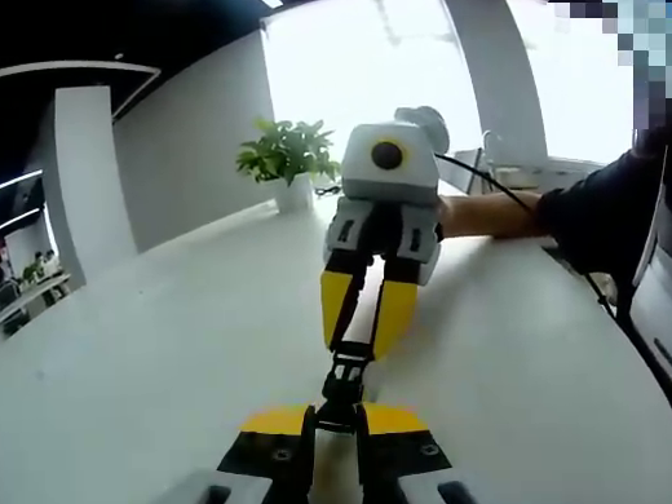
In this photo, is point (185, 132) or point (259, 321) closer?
point (259, 321)

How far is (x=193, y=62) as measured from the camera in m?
2.294

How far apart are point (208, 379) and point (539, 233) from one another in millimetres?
431

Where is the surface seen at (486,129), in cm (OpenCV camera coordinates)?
(130.7, -108.8, 194.2)

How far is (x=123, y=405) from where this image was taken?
0.409 ft

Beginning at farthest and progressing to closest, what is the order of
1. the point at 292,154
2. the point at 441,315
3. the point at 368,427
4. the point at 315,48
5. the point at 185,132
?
the point at 185,132 > the point at 315,48 > the point at 292,154 > the point at 441,315 > the point at 368,427

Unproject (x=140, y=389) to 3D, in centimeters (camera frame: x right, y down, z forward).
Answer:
(-14.3, 9.7, 14.2)

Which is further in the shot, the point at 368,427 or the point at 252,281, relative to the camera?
the point at 252,281

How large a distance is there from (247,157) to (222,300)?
0.823 m

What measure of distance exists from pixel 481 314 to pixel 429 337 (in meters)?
0.050

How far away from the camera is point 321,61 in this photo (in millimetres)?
2169

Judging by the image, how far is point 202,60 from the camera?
2279 mm

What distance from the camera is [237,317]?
0.240 meters

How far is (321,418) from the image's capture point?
0.346 feet

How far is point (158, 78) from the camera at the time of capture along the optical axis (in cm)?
238.0

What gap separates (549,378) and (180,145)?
3445 millimetres

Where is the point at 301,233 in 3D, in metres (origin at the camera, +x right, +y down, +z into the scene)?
(-0.069, -0.038, 0.553)

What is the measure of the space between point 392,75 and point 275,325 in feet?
8.495

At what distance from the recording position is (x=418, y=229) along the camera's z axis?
207 millimetres

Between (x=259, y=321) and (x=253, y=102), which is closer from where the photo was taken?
(x=259, y=321)

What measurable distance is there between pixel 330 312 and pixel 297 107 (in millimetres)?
2678

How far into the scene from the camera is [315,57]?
216.3cm

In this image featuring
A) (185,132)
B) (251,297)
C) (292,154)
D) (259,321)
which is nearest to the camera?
(259,321)
